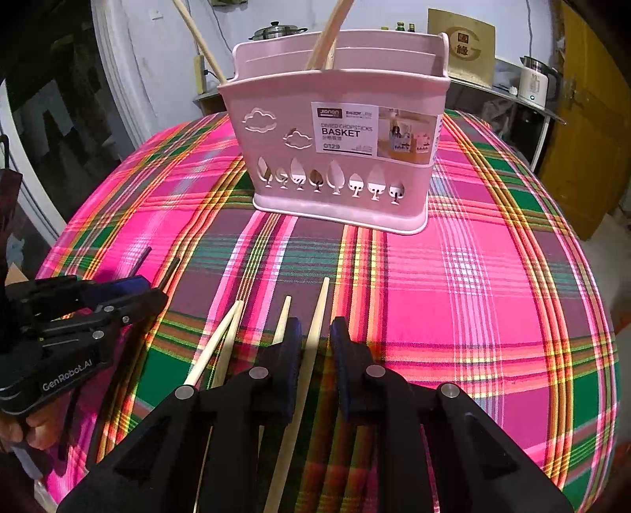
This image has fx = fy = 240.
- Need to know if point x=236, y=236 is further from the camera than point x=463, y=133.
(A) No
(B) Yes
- (A) No
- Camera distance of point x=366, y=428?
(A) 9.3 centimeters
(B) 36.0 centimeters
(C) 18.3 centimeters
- (A) 9.3 centimeters
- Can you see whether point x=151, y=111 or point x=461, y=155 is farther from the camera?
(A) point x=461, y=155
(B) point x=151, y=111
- (B) point x=151, y=111
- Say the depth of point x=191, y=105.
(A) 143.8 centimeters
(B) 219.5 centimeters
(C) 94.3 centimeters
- (C) 94.3 centimeters
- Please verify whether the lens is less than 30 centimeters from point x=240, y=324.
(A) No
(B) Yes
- (B) Yes
